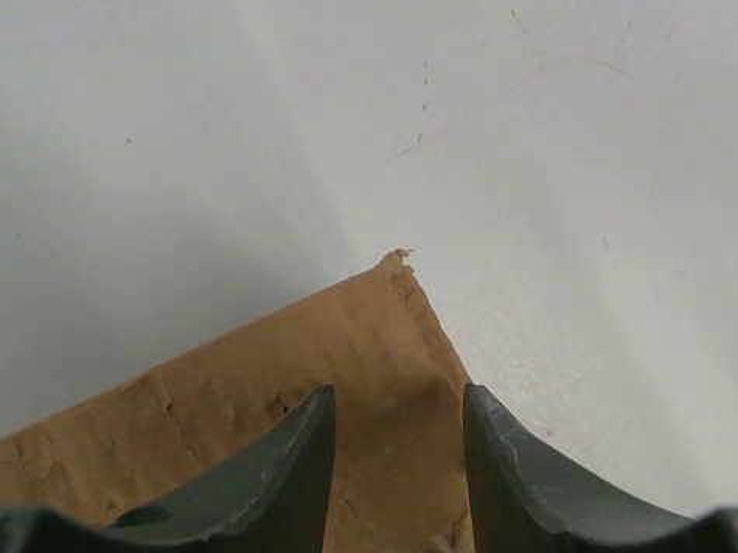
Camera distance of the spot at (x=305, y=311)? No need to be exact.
160 mm.
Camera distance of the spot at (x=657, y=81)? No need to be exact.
385 mm.
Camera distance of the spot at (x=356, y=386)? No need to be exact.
158 mm.
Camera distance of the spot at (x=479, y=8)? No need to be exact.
383 mm.
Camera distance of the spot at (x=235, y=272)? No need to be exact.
347 mm.
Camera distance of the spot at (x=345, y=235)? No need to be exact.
357 mm.
